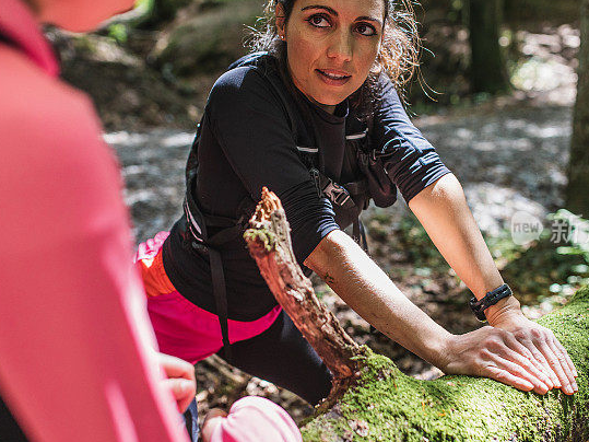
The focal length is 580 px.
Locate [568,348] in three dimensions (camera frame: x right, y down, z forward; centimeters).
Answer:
(91, 42, 189)

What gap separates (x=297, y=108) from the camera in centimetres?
206

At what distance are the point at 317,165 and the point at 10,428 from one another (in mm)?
1507

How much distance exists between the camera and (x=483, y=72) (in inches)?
483

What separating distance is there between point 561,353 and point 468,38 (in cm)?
1207

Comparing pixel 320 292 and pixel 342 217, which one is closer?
pixel 342 217

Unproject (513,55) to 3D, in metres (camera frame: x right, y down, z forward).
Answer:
(5.56, -4.20, 14.61)

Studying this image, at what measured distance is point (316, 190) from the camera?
1.86 metres

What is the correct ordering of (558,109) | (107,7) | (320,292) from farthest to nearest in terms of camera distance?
(558,109) → (320,292) → (107,7)

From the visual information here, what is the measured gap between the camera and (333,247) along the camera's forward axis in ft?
5.94

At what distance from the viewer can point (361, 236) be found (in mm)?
2448

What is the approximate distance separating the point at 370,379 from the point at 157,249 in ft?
3.99

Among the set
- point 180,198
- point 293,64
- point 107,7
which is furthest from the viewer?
point 180,198

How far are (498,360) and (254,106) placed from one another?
1110mm

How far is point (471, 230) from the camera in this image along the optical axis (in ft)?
7.14

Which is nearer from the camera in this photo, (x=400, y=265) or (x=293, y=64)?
(x=293, y=64)

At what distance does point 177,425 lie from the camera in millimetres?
783

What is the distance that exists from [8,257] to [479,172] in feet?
23.4

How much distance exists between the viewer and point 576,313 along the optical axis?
2.11 meters

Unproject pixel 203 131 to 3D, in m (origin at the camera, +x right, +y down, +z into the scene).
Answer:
(-0.31, -0.31, 2.03)

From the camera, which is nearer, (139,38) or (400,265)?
(400,265)

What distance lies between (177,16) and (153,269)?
17709 millimetres

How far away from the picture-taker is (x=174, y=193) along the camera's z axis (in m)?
6.74
